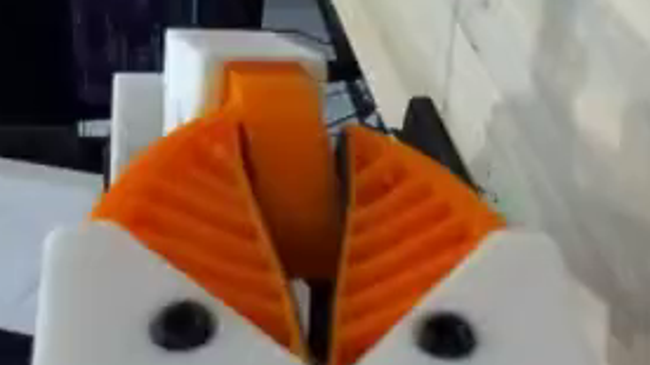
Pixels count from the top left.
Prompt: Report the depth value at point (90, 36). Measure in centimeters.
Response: 125 centimeters

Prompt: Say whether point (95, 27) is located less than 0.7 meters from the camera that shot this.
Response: no

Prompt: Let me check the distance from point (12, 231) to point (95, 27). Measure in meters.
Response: 1.01 meters

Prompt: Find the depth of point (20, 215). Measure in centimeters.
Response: 29 centimeters

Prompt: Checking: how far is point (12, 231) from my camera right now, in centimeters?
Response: 29 centimeters

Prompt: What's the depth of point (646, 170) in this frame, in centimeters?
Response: 32 centimeters

